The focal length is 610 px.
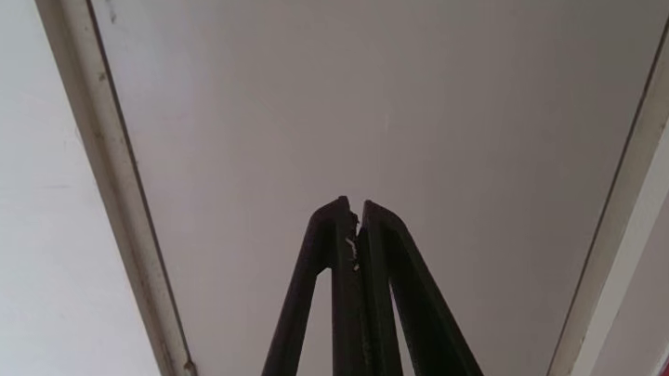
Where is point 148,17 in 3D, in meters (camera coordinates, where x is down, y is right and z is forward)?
(-0.147, -0.161, 0.528)

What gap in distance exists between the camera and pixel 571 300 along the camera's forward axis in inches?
29.97

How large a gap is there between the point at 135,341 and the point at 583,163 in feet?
1.829

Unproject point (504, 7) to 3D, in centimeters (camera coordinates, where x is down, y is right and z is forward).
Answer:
(-15.3, 14.4, 54.0)

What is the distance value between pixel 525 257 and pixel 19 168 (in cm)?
55.6

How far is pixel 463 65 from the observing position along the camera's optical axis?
0.567 m

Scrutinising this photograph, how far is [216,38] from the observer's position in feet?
1.778

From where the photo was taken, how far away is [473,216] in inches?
26.52

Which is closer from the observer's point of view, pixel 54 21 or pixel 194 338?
pixel 54 21

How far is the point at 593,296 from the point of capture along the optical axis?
2.466ft

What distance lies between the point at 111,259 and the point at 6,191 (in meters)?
0.128

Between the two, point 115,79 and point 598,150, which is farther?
point 598,150

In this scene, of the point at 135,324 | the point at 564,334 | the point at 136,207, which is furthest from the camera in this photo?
the point at 564,334

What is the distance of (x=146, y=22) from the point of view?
20.87 inches

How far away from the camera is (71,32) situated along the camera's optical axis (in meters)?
0.533

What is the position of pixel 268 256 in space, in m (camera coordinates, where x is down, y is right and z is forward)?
(0.080, -0.077, 0.698)

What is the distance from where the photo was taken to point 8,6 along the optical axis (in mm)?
488

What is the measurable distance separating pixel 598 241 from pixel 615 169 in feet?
0.331

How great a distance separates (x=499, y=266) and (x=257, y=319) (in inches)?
12.01

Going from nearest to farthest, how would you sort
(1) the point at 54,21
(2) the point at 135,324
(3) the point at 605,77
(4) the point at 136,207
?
(1) the point at 54,21 < (3) the point at 605,77 < (4) the point at 136,207 < (2) the point at 135,324

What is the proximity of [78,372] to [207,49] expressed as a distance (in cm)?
48.7

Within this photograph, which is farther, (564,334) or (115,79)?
(564,334)

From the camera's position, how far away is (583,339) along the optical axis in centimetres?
79.8
